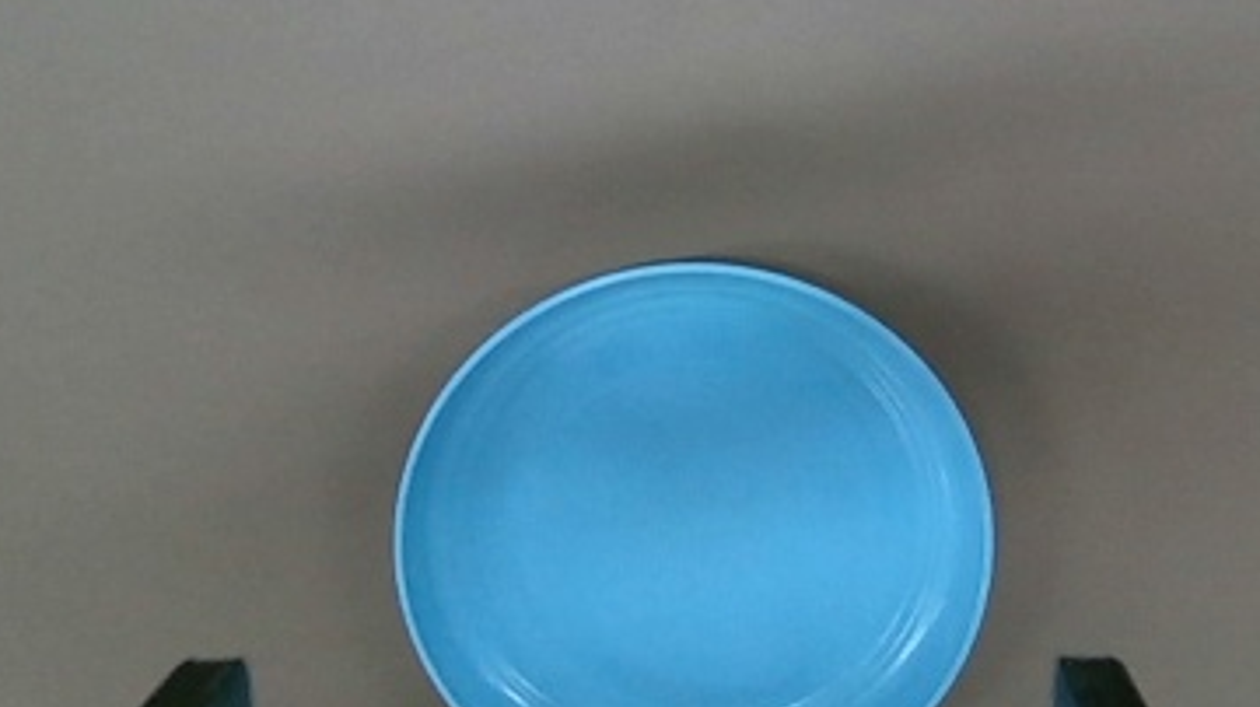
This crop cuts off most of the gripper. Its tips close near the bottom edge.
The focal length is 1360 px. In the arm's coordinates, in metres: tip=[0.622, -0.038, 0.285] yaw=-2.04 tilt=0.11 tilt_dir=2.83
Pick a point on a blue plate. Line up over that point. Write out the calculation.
Blue plate: at (698, 537)
Where the gripper would land: (695, 188)
Offset right in the image ≈ -0.002 m
Offset up in the image ≈ -0.121 m
Image right, in the arm's axes = (cos(yaw), sin(yaw)) = (cos(-2.04), sin(-2.04)) = (-0.452, -0.892)
Image up, in the arm's axes = (-sin(yaw), cos(yaw)) = (0.892, -0.452)
Move = offset right × image right + offset up × image up = -0.002 × (-0.452, -0.892) + (-0.121) × (0.892, -0.452) = (-0.107, 0.056) m
New position = tip + move = (0.622, -0.038) + (-0.107, 0.056) = (0.515, 0.018) m
Distance to move = √((-0.107)² + 0.056²) = 0.121 m
Lined up already (within 0.02 m)? 0.121 ≥ 0.02, so no
